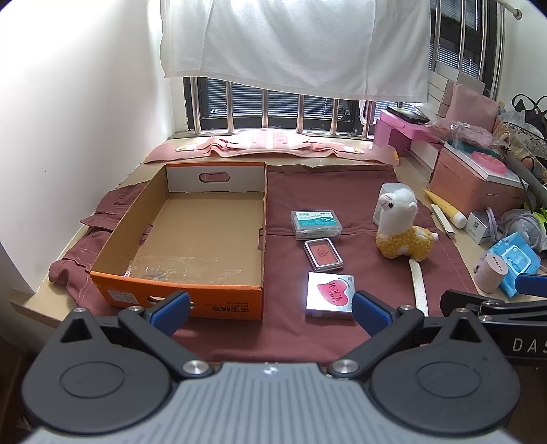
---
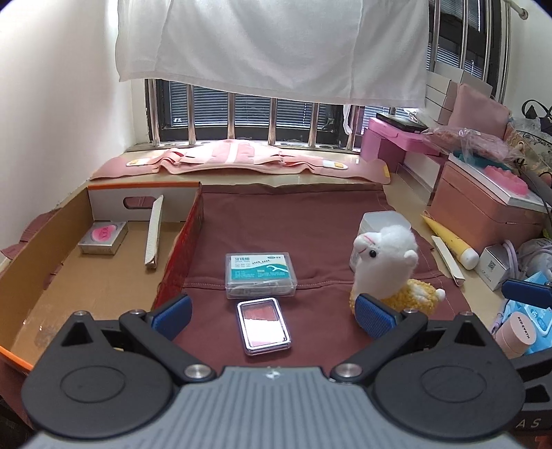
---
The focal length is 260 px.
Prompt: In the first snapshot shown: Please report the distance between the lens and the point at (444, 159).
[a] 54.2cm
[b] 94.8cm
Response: a

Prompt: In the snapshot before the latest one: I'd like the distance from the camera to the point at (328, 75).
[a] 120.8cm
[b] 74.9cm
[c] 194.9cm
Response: b

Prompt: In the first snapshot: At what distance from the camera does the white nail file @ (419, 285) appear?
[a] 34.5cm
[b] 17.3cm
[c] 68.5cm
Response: a

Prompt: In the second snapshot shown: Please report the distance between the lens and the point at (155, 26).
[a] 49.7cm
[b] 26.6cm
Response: a

